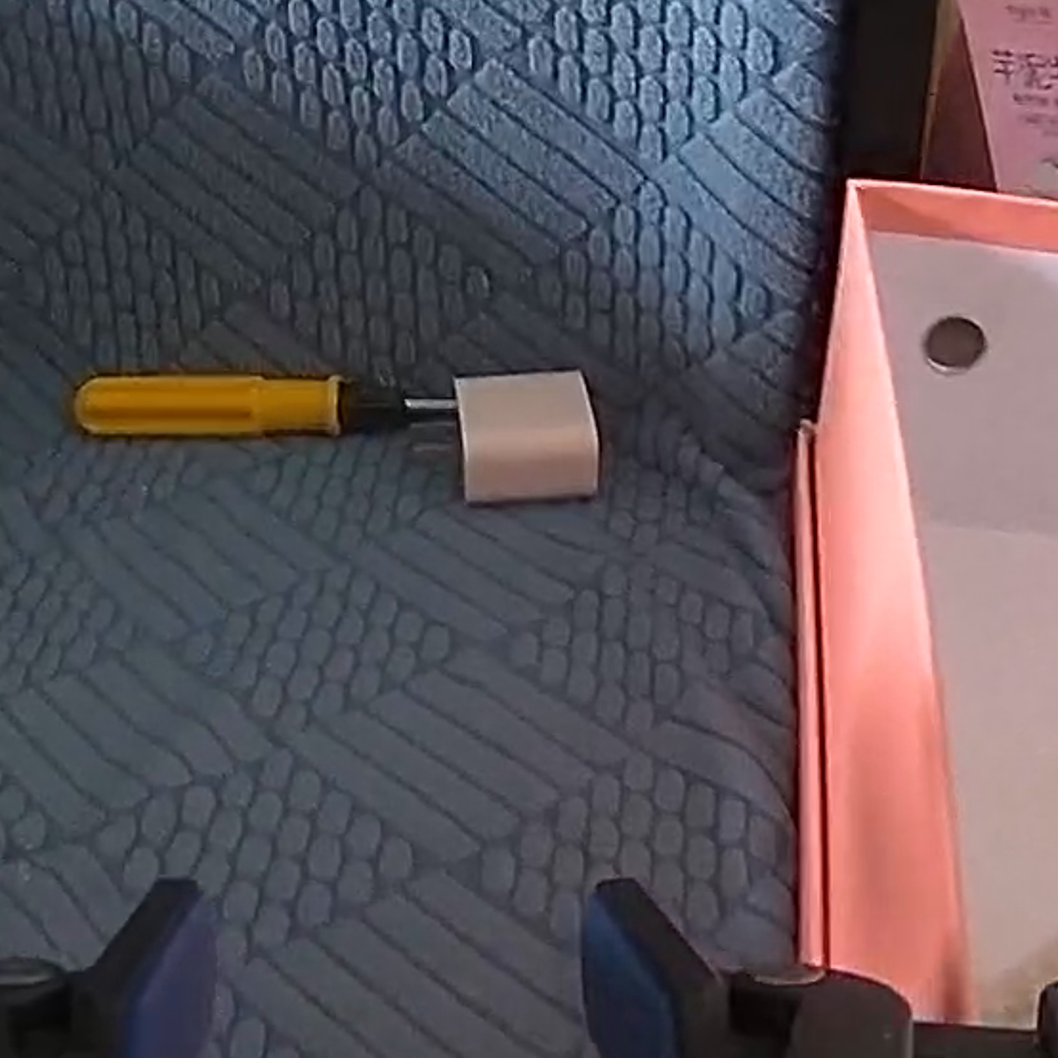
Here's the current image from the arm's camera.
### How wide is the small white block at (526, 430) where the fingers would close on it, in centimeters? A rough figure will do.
4cm

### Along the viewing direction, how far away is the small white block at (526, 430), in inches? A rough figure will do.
18in

